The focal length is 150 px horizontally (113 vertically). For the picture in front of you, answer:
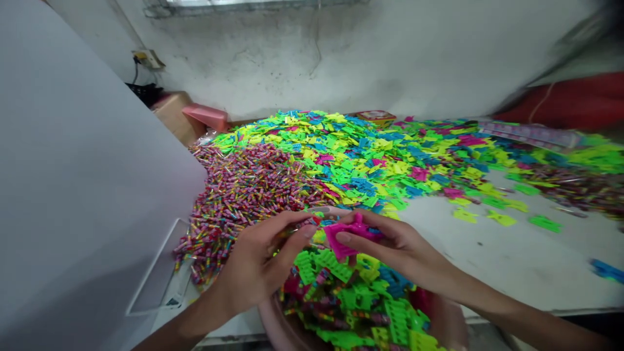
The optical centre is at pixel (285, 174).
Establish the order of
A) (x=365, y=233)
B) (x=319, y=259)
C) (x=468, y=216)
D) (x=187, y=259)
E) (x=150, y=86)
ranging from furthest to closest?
(x=150, y=86) → (x=468, y=216) → (x=187, y=259) → (x=319, y=259) → (x=365, y=233)

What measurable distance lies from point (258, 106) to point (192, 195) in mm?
826

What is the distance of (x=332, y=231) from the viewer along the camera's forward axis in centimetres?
17.4

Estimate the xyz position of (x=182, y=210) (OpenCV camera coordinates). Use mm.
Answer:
(-324, 149, 482)

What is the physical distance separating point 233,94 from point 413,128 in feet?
3.96

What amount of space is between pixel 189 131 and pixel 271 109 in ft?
1.75

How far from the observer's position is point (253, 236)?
151 mm

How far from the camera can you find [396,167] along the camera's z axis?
0.64 meters

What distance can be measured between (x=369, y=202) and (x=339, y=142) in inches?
14.28

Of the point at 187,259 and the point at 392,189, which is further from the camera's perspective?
the point at 392,189

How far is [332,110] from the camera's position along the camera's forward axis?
102.4 centimetres

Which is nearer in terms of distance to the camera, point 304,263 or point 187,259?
point 304,263

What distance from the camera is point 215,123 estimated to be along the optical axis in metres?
0.88

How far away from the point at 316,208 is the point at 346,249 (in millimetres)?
236

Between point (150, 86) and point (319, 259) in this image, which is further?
point (150, 86)

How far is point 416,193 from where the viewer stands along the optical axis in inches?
22.85

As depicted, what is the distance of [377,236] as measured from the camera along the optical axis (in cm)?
17.6

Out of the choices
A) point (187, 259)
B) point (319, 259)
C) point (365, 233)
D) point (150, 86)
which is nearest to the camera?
point (365, 233)

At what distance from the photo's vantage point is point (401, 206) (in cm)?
54.0

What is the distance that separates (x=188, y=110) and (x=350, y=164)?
92.6 cm

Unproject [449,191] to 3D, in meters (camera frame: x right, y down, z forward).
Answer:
(0.621, 0.085, 0.583)

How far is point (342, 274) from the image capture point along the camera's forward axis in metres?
0.23

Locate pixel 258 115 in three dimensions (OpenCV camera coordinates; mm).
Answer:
(-185, -527, 1034)
